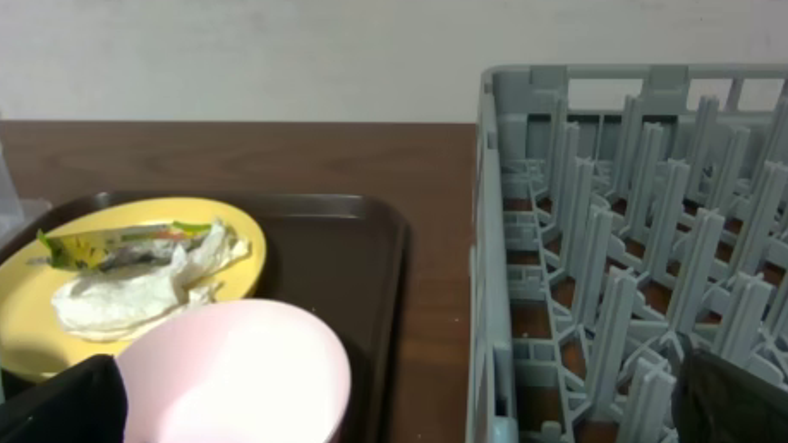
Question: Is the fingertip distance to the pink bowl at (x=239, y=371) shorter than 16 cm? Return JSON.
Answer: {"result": false}

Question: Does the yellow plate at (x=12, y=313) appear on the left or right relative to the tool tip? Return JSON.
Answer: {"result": "left"}

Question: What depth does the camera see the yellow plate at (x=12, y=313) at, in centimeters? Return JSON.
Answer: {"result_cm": 35.7}

